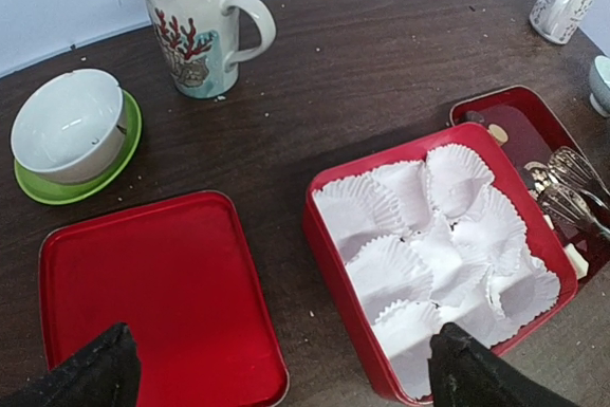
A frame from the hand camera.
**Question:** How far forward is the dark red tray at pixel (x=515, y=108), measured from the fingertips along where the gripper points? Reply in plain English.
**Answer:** Looks like 317 mm.

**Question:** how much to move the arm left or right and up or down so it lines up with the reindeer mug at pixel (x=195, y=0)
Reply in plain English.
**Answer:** Jog 74 mm left and 100 mm up.

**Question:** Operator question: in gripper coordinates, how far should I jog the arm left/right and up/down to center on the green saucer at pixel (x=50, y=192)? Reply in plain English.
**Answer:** It's 225 mm left and 59 mm down.

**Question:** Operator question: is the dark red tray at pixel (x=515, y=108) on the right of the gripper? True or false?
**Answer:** True.

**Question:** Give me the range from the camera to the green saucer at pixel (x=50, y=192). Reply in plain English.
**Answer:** 293 mm from the camera.

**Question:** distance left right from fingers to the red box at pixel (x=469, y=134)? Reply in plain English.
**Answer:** Probably 174 mm right.

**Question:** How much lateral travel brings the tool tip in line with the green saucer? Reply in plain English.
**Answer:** Best guess: 225 mm left.

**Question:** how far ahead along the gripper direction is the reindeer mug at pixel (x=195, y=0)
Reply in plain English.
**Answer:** Around 232 mm forward.

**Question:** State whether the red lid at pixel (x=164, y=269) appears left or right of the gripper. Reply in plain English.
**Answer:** My answer: left.

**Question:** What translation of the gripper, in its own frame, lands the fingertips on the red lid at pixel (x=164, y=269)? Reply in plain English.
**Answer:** Shift 99 mm left, 105 mm down and 151 mm forward.

